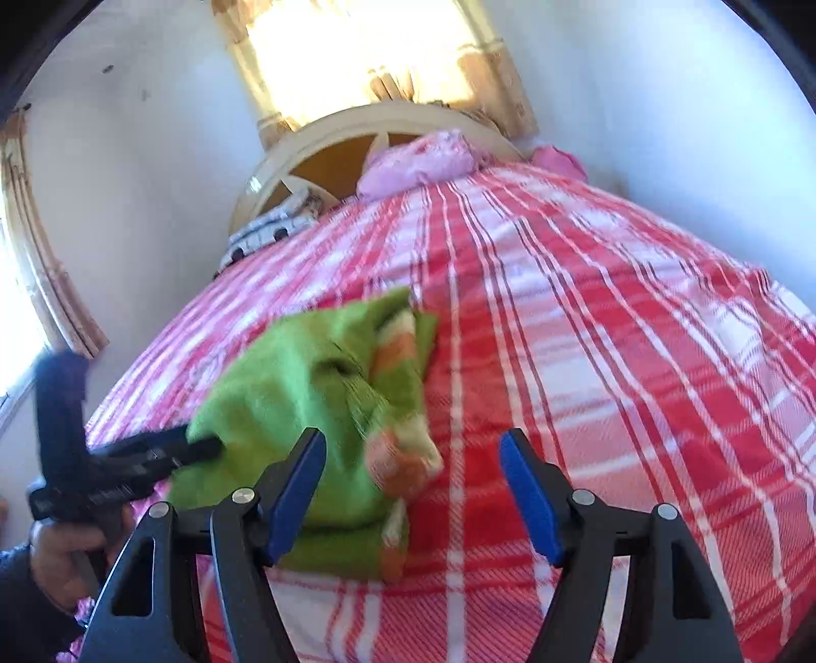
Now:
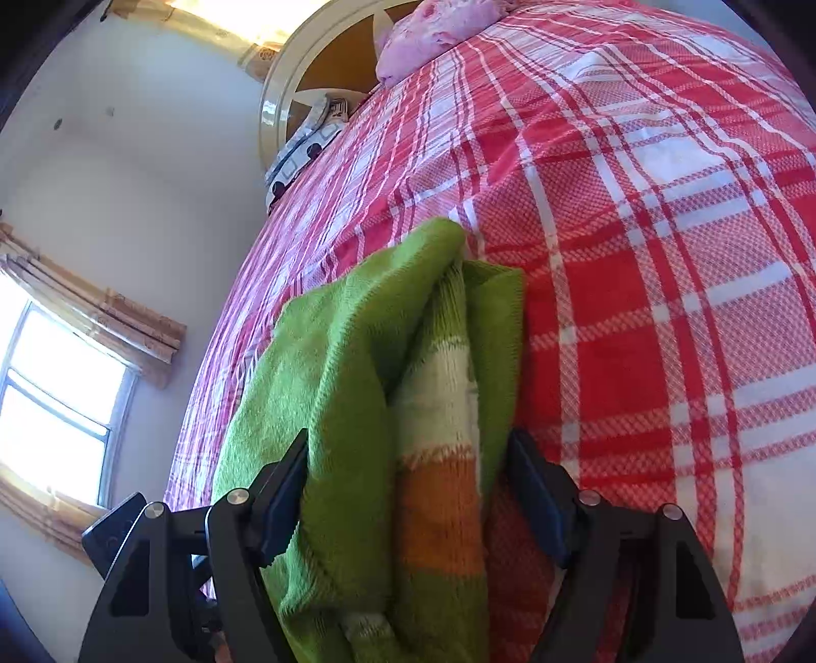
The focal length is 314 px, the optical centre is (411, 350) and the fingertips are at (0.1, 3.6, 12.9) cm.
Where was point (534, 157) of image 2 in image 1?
[456, 272]
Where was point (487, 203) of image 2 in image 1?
[425, 290]
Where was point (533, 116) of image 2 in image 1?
[462, 253]
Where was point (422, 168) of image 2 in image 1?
[389, 270]
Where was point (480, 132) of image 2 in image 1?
[430, 258]
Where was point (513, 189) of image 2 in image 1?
[440, 285]
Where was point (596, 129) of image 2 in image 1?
[491, 265]
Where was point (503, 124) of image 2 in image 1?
[444, 255]
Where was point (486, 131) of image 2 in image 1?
[434, 258]
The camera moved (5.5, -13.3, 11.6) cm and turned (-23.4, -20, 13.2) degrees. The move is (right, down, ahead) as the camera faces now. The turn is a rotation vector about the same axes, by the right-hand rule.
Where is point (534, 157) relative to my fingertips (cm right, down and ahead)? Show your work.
Match in image 1: (456, 272)
Lens distortion: too large to triangulate
Depth ≈ 14.0 cm
Right of the camera ≈ 6.8 cm
Down from the camera ≈ -10.7 cm
Offset = (right, down, depth) − fingertips = (6.8, -10.7, 14.0) − (0.1, 3.6, 12.9) = (6.7, -14.3, 1.1) cm
Between the fingers? no
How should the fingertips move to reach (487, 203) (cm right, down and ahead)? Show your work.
Match in image 1: (425, 290)
Lens distortion: too large to triangulate
Depth ≈ 15.2 cm
Right of the camera ≈ 4.1 cm
Down from the camera ≈ -7.9 cm
Offset = (right, down, depth) − fingertips = (4.1, -7.9, 15.2) − (0.1, 3.6, 12.9) = (4.0, -11.5, 2.3) cm
Between the fingers? no
